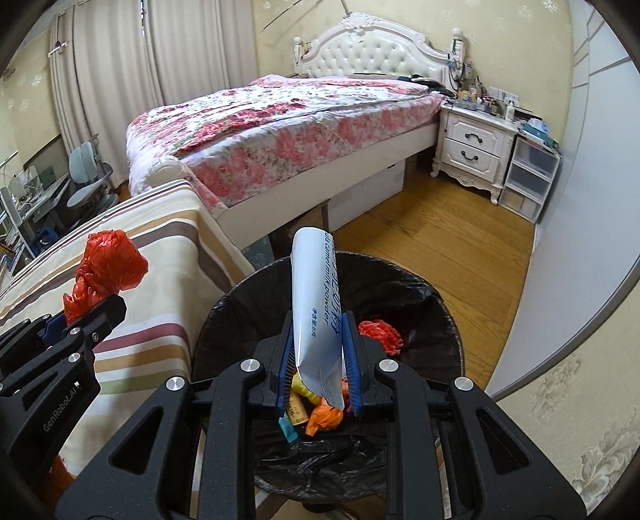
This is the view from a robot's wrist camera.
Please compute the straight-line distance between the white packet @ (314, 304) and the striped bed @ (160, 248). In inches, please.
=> about 8.5 inches
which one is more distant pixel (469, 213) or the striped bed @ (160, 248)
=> pixel (469, 213)
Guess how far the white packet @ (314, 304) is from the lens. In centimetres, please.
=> about 10.1 centimetres
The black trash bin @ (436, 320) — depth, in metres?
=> about 0.231 metres
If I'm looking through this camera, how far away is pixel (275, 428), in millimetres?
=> about 238 millimetres
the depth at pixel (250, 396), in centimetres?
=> about 6.5 centimetres
